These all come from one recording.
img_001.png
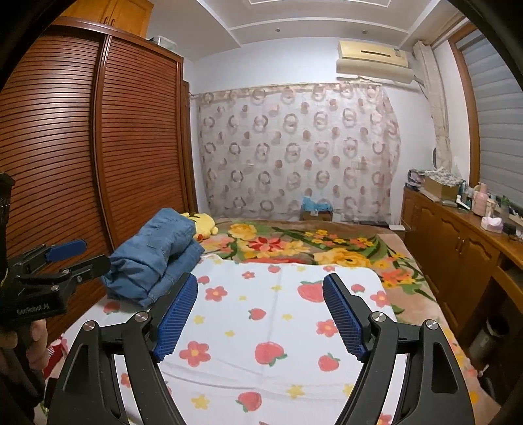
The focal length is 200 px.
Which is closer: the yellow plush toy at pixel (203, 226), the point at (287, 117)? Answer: The yellow plush toy at pixel (203, 226)
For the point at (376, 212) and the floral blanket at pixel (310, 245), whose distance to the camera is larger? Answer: The point at (376, 212)
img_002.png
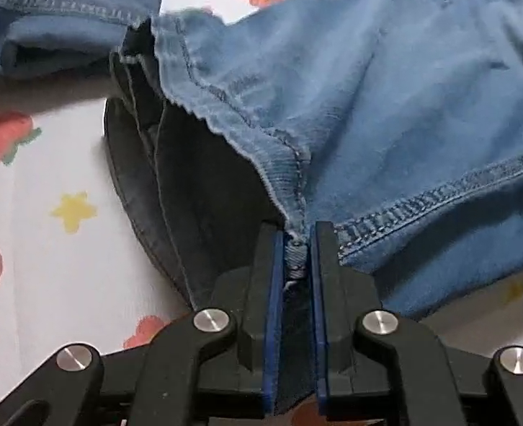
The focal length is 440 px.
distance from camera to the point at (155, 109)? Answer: 0.20 m
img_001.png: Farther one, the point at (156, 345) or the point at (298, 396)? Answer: The point at (298, 396)
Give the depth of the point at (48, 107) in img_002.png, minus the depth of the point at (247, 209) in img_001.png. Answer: -1.82 m
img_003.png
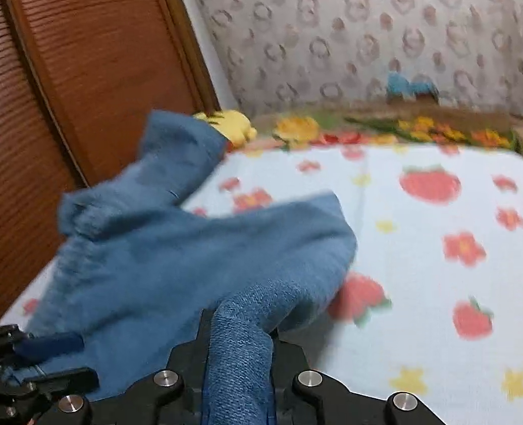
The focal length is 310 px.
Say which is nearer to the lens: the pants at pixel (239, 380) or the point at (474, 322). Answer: The pants at pixel (239, 380)
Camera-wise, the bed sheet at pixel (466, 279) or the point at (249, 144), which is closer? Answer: The bed sheet at pixel (466, 279)
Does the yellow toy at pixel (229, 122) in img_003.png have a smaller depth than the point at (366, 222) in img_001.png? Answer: Yep
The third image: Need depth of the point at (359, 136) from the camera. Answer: 1.03 m
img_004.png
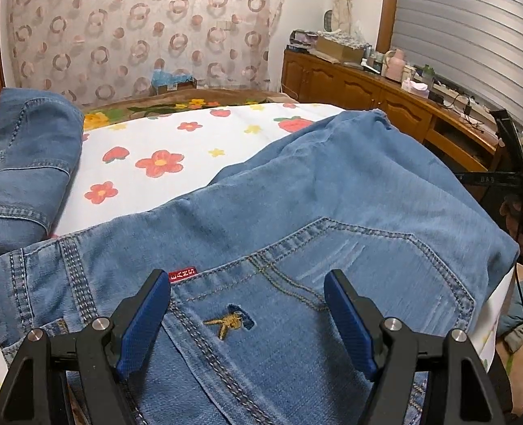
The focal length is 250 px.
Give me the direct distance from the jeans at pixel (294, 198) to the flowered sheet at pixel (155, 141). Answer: 0.18 m
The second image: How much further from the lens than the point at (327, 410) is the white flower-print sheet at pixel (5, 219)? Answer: 0.12 m
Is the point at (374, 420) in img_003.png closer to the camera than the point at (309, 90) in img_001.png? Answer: Yep
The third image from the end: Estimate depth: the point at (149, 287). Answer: 0.18 m
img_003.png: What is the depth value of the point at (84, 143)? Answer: 0.77 m
